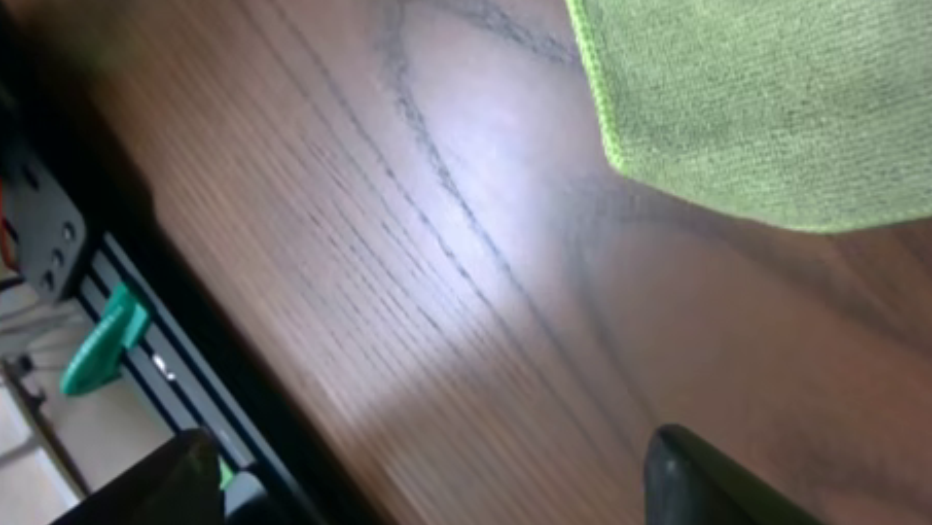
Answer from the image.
- What left-right shift would put the TCP in line with the cloth at [830, 11]? (Unit: millimetres) Leave out the unit. Use signs: + is right.
= 98
- Based on the wrist camera, what up or down move of the end effector aligns it with the cloth at [830, 11]? (Unit: millimetres) Leave out the unit. Positive means down.
= -53
- Would the cloth at [830, 11] remain out ahead of the end effector after it moves 49 mm forward?
= yes
